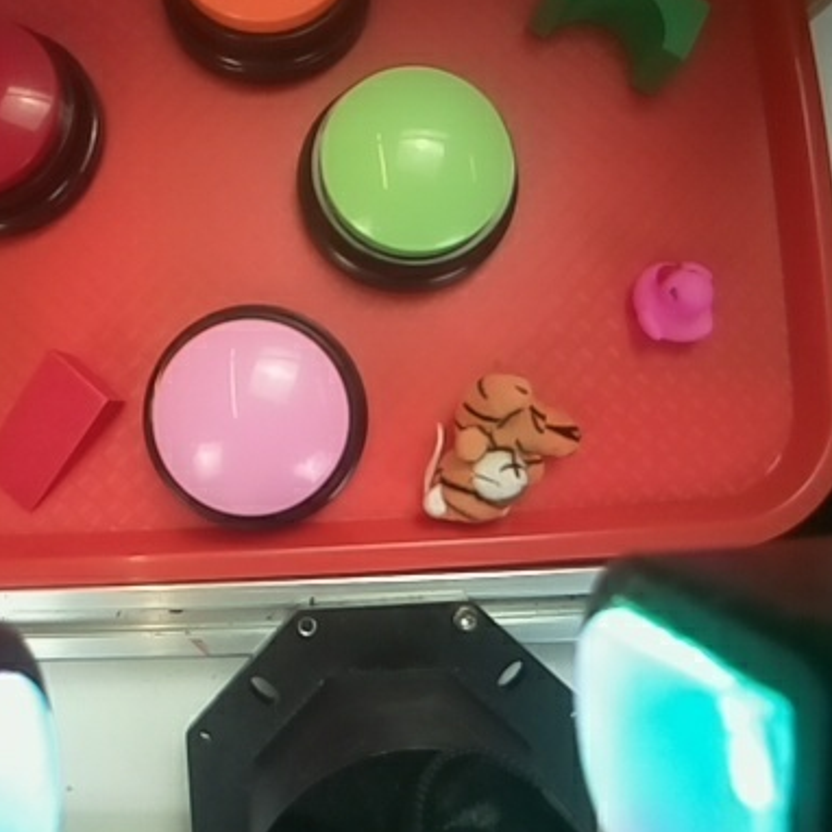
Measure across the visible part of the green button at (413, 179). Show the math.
Actual span ≈ 7.8 cm
Edge pixels: (413, 66), (413, 258)
Apparent span = 258 − 66 = 192 px
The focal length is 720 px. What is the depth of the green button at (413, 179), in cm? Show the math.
Depth = focal length × actual span / apparent span = 720 × 7.8 / 192 = 29.2 cm
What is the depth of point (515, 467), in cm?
29.5
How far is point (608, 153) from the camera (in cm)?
31.5
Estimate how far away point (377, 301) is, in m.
0.32
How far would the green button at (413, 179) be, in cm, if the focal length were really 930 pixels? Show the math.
Depth = focal length × actual span / apparent span = 930 × 7.8 / 192 = 37.8 cm
